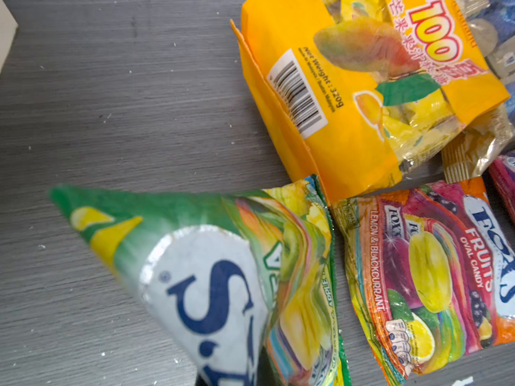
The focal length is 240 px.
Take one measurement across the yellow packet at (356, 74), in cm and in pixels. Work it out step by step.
True span ≈ 16.2 cm
Edge pixels: (262, 116), (467, 26)
Apparent span = √((467 - 262)² + (116 - 26)²) = 224 px
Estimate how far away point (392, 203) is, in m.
0.20
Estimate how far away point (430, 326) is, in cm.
17.0
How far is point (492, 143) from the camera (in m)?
0.19
